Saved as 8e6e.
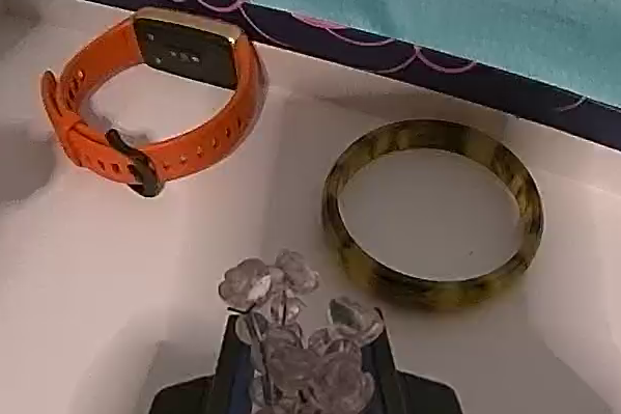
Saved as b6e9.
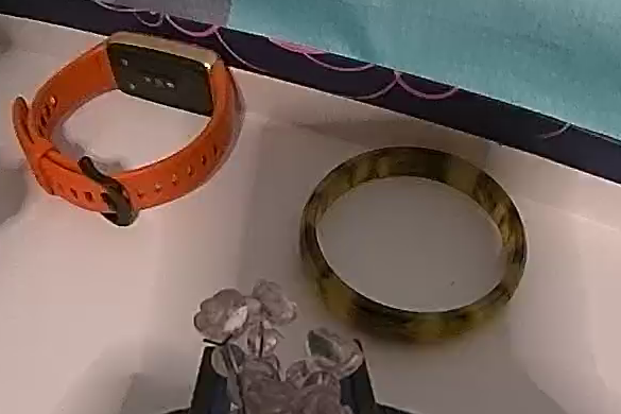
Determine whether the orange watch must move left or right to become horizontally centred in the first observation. right
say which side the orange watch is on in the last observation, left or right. left
